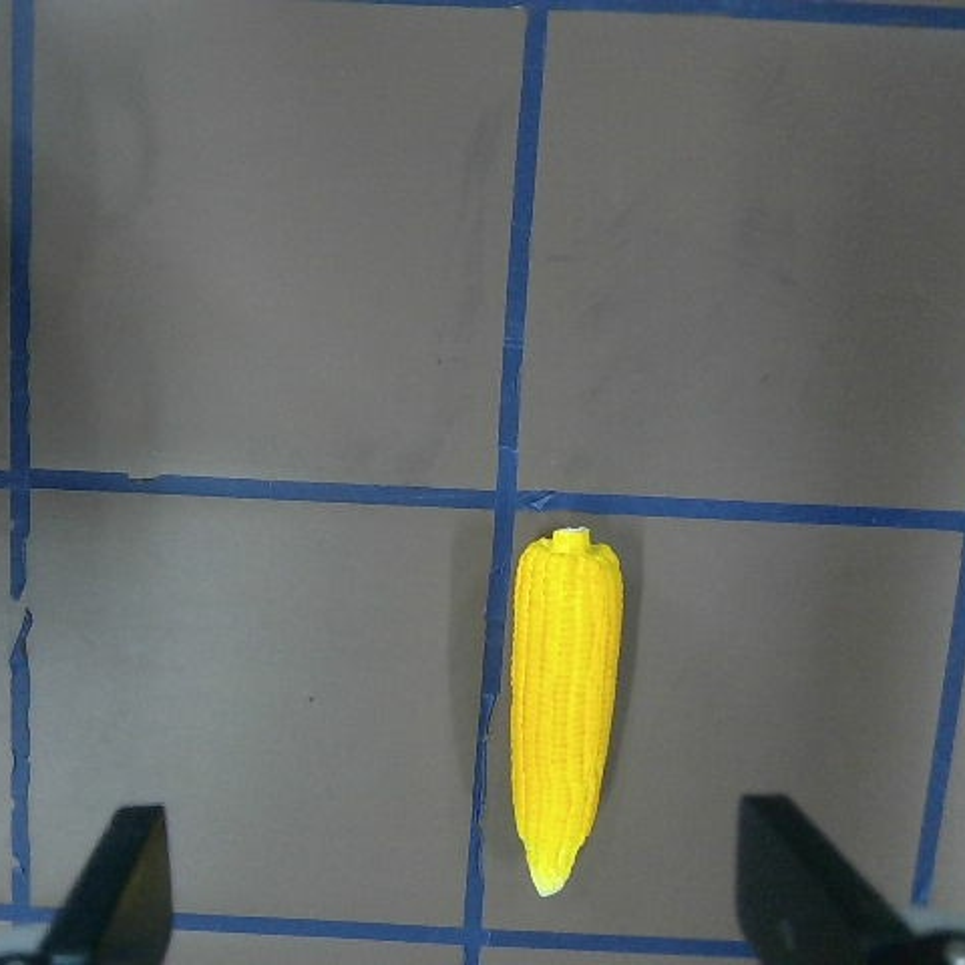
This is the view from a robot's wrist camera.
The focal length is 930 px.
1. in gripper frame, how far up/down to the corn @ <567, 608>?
2.6 centimetres down
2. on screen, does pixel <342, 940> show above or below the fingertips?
below
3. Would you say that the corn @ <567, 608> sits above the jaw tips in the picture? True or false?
true
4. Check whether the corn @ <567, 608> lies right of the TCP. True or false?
true
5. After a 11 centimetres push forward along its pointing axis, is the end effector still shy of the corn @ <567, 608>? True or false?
true
